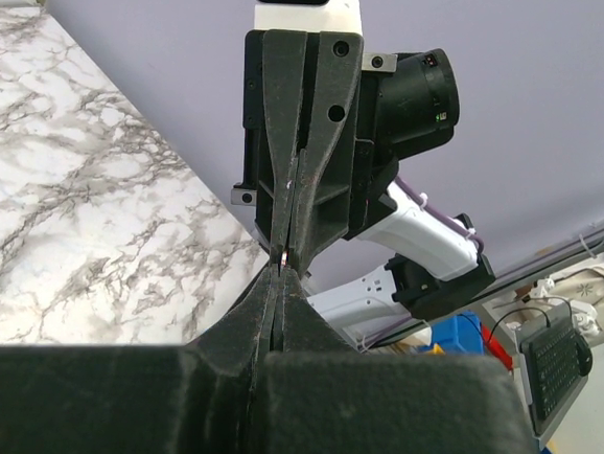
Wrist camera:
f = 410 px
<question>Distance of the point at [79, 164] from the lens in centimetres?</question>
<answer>The point at [79, 164] appears at a camera distance of 70.6 centimeters.</answer>
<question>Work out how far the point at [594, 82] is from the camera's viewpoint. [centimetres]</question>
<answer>Measured from the camera, the point at [594, 82] is 62.3 centimeters away.</answer>
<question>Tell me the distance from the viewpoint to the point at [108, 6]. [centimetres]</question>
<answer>The point at [108, 6] has a depth from the camera of 82.6 centimeters.</answer>
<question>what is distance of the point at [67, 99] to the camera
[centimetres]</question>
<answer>The camera sees the point at [67, 99] at a depth of 75.9 centimeters.</answer>
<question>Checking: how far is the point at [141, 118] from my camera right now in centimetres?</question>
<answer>In camera coordinates, the point at [141, 118] has a depth of 86.8 centimeters.</answer>
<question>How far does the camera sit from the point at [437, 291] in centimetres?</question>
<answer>Along the camera's viewing axis, the point at [437, 291] is 51.3 centimeters out.</answer>
